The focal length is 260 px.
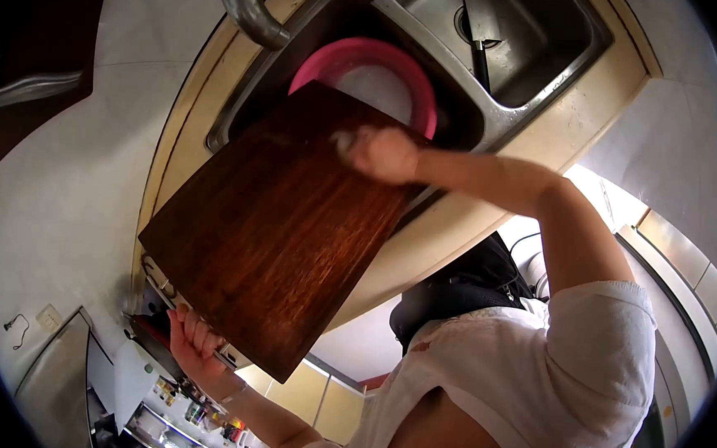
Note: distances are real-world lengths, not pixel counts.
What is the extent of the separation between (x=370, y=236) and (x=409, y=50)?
328 millimetres

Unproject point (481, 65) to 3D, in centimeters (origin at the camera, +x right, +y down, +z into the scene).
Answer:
(25.4, -32.1, 40.6)

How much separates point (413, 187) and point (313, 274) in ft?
0.67

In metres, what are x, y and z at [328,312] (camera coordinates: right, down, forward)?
(-0.037, 0.108, 0.299)

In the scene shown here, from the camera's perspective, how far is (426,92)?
41.8 centimetres

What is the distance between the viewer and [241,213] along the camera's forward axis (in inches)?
12.88

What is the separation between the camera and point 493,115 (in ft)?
1.06

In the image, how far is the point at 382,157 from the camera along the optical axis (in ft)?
1.10

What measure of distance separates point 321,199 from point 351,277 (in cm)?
11.5

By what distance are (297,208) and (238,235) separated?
0.296 ft

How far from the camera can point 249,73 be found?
0.34 meters

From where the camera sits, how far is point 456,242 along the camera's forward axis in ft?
1.29

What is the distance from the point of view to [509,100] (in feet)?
1.36

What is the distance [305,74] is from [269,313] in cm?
43.0

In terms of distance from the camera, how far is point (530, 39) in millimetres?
355

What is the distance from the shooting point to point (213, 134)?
1.348 feet

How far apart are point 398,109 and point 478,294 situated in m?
0.38

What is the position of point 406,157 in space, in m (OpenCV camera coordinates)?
(0.065, -0.090, 0.336)
